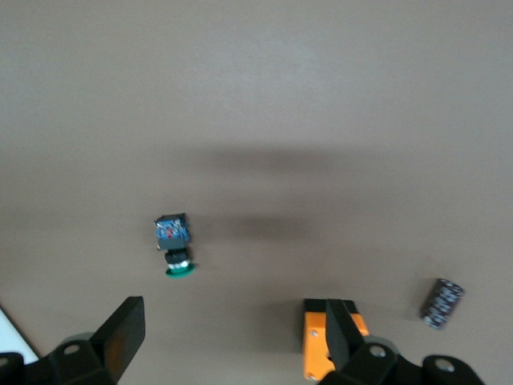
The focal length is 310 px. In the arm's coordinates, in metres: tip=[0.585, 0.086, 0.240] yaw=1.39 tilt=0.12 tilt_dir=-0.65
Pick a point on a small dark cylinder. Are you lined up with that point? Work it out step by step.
Small dark cylinder: at (442, 303)
Spot straight below the gripper: (258, 198)
Gap right in the image ≈ 0.240 m
Gap up in the image ≈ -0.138 m
Image right, in the arm's axes = (cos(yaw), sin(yaw)) = (cos(1.39), sin(1.39)) = (0.180, 0.984)
Image up, in the arm's axes = (-sin(yaw), cos(yaw)) = (-0.984, 0.180)
Move = gap right * image right + gap up * image up = 0.240 * (0.180, 0.984) + (-0.138) * (-0.984, 0.180) = (0.179, 0.211) m
New position = tip + move = (0.585, 0.086) + (0.179, 0.211) = (0.764, 0.297) m
Distance to move = sqrt(0.179^2 + 0.211^2) = 0.277 m
Lined up (within 0.02 m)? 0.277 >= 0.02, so no
